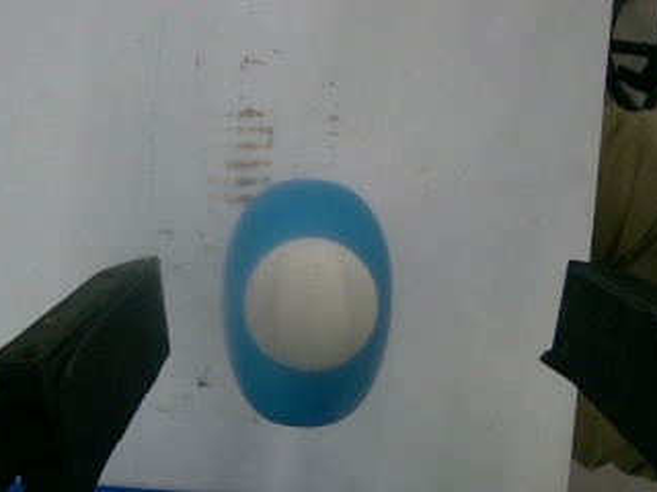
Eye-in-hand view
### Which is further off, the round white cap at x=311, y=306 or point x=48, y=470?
The round white cap at x=311, y=306.

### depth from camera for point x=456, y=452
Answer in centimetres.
30.7 cm.

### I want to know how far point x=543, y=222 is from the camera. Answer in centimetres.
30.8 cm.

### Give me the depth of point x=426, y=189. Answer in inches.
11.9 in.

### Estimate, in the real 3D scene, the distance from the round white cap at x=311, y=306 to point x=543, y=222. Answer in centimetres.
25.8 cm.

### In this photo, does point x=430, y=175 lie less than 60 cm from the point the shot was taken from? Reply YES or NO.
YES.

